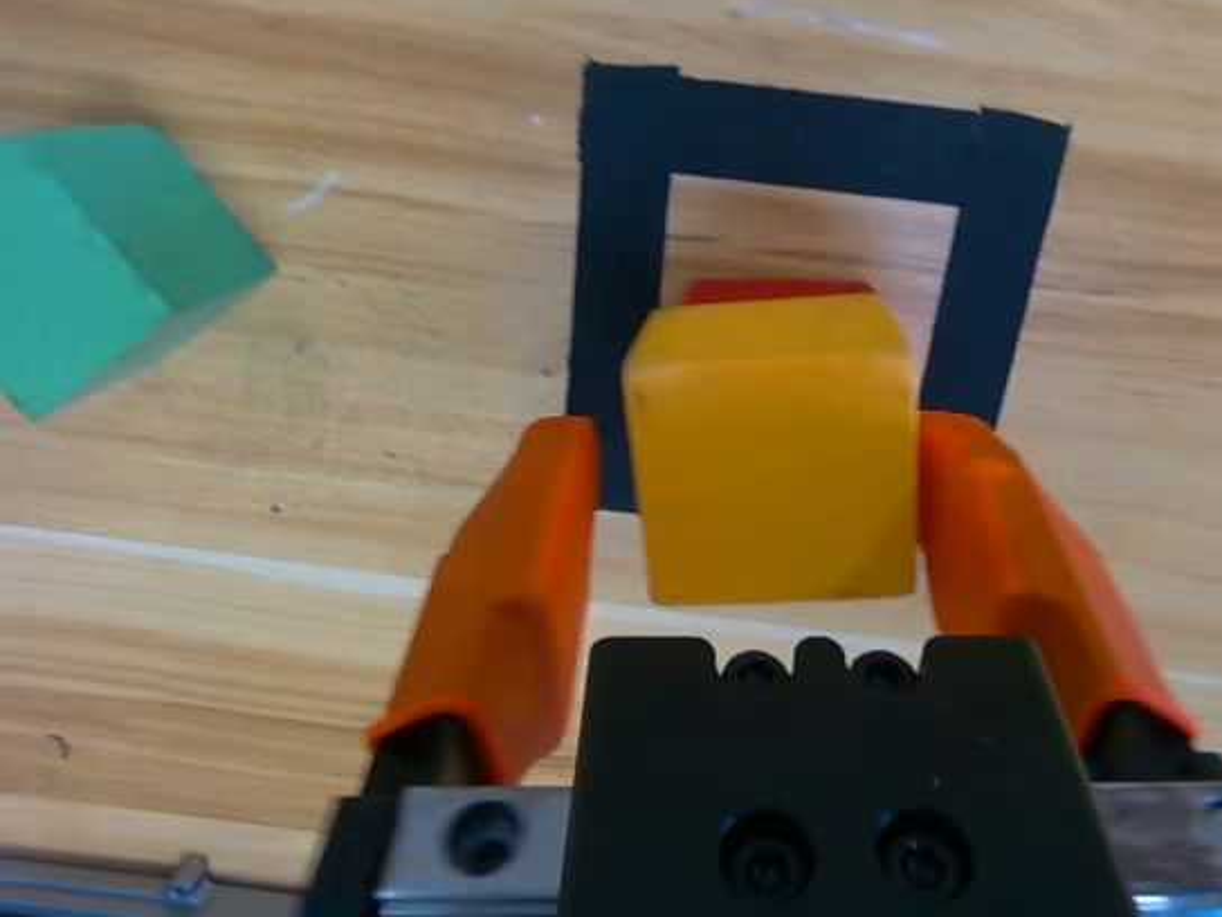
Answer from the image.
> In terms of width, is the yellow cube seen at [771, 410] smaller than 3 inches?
Yes
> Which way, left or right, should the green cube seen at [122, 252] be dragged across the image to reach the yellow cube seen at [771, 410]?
Right
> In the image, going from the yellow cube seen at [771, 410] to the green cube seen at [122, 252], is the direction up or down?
Up
